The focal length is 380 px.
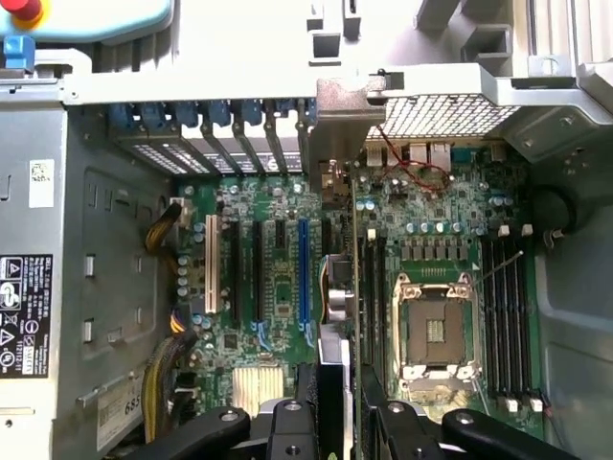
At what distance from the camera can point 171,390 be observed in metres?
0.33

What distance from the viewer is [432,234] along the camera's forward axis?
1.120 feet

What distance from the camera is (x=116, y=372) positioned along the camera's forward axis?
9.91 inches

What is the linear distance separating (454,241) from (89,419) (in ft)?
1.01

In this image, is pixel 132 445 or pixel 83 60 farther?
pixel 132 445

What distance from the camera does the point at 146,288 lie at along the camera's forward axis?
299mm

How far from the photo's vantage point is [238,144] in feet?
0.86

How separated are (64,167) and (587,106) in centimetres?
29.2

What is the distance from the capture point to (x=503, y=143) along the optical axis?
12.66 inches

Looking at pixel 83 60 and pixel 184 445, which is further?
pixel 83 60

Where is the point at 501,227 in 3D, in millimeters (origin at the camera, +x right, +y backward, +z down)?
(168, -321, -6)

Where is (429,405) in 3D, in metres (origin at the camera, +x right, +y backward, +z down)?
(0.109, -0.329, 0.150)

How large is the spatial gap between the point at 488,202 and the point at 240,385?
10.89 inches

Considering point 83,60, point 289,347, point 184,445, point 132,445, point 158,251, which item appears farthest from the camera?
point 289,347

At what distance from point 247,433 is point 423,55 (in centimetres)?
38.3

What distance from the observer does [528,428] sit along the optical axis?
1.068 feet

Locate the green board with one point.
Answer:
(277,287)

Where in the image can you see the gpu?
(335, 297)

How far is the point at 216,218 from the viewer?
0.34 metres
